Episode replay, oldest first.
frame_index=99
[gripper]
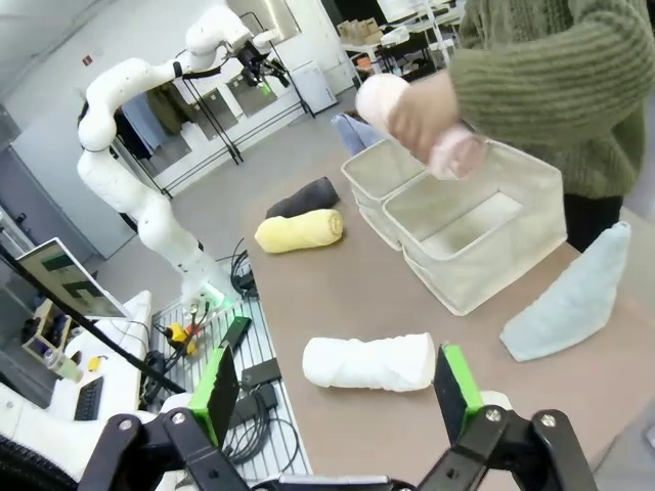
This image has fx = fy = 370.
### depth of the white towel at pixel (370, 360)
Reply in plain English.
I'd estimate 21.3 in.

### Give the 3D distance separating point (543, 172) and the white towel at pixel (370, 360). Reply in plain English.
The distance is about 17.6 in.

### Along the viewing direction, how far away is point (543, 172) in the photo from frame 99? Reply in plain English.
Around 22.7 in.

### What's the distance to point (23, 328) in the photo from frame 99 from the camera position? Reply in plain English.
83.7 in from the camera.

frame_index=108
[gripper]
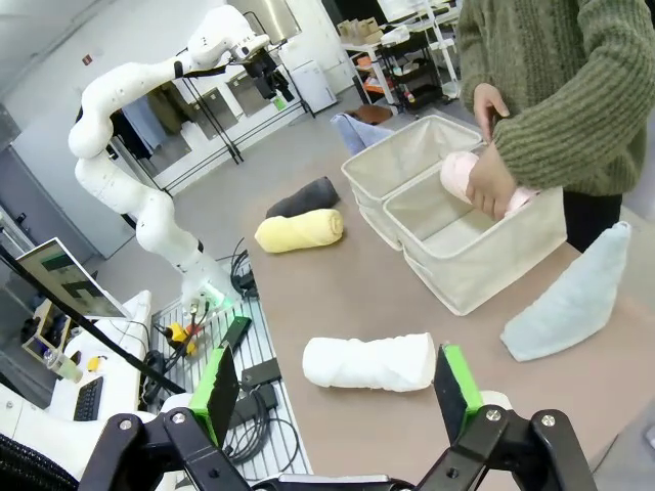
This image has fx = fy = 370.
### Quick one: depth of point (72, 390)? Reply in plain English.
Its depth is about 42.6 in.

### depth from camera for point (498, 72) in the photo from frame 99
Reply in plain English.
Depth: 12.2 in.

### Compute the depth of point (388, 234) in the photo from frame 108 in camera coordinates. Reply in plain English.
I'd estimate 31.2 in.

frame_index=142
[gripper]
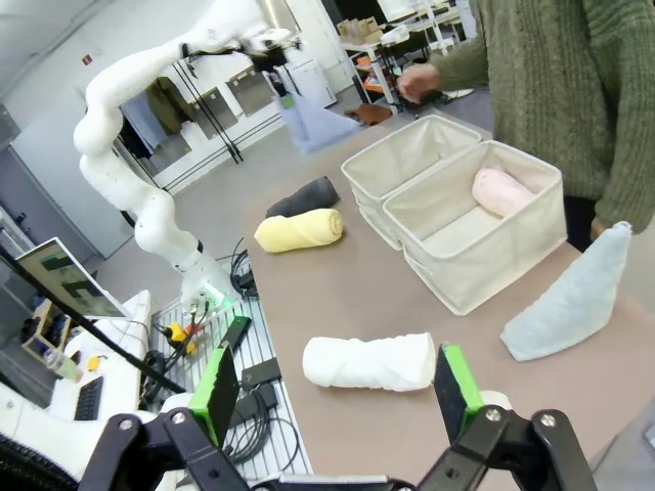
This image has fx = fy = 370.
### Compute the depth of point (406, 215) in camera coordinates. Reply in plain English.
Its depth is about 28.4 in.

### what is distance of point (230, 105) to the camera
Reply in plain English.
Somewhere near 158.0 in.

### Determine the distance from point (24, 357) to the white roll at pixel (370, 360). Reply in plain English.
108.8 in or so.

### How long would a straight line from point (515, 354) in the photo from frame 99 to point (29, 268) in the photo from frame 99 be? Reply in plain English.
Just about 55.3 in.

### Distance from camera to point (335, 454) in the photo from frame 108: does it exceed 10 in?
Yep.

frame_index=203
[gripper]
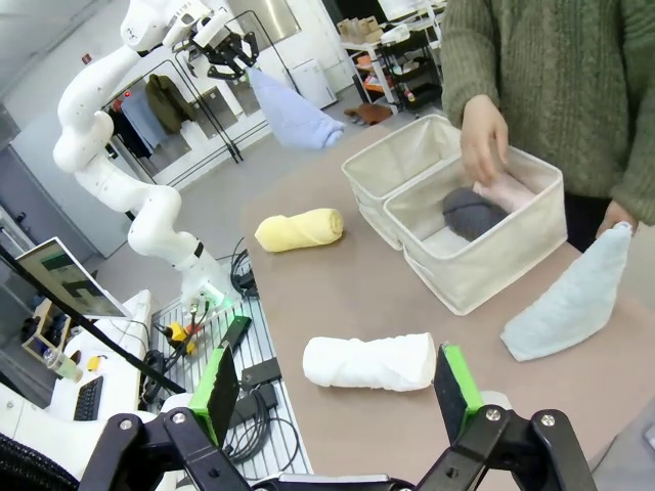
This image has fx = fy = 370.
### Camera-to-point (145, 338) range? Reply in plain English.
The depth is 46.0 in.

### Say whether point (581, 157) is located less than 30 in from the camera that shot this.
Yep.

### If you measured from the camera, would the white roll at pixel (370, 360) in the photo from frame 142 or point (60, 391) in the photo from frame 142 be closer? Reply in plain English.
The white roll at pixel (370, 360) in the photo from frame 142, by the look of it.

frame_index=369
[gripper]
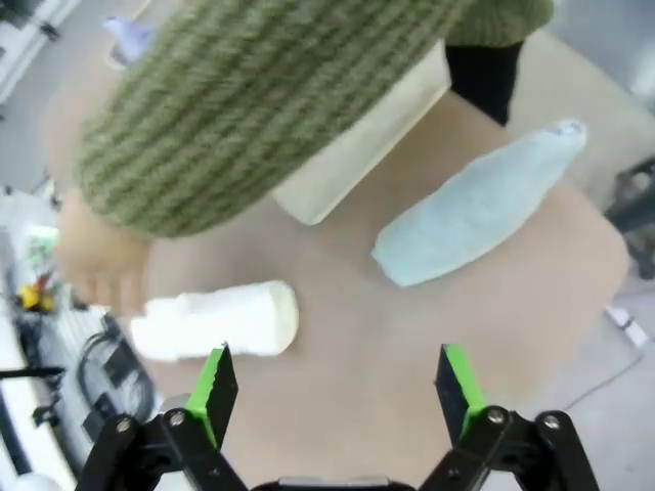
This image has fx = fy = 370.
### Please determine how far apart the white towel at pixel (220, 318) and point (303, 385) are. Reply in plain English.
The distance is about 5.3 in.

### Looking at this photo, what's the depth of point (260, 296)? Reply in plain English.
Somewhere near 15.0 in.

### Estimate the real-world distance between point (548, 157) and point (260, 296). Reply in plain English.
I'd say 11.7 in.

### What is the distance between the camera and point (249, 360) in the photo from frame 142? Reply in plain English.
Roughly 38.0 in from the viewpoint.

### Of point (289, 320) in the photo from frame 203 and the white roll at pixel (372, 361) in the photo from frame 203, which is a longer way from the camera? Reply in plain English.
Point (289, 320) in the photo from frame 203 is deeper.

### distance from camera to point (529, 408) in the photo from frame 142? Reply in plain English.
It's roughly 17.6 in from the lens.

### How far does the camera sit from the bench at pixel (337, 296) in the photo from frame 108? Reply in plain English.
Approximately 30.9 in.

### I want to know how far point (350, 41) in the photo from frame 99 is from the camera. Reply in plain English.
Roughly 126.9 in.

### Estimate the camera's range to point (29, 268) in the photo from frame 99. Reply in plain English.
38.6 in, roughly.

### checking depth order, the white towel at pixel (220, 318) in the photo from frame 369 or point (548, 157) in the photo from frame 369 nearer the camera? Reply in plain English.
Point (548, 157) in the photo from frame 369 is closer.

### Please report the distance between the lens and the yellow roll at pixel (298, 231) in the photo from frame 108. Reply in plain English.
About 35.5 in from the camera.

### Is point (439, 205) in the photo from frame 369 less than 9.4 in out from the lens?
Nope.

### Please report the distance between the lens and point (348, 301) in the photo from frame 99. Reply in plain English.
About 30.0 in from the camera.

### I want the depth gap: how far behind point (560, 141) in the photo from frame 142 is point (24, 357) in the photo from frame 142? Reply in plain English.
My estimate is 55.9 in.

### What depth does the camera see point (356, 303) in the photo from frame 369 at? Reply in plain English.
The camera is 17.1 in from point (356, 303) in the photo from frame 369.

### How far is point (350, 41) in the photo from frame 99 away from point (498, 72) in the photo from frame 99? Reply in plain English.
I get 137.5 in.

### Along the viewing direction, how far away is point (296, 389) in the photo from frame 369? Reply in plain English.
About 17.3 in from the camera.

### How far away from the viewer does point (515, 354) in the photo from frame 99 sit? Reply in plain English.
19.8 in.

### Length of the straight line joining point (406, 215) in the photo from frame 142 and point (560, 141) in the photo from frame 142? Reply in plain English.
13.2 in

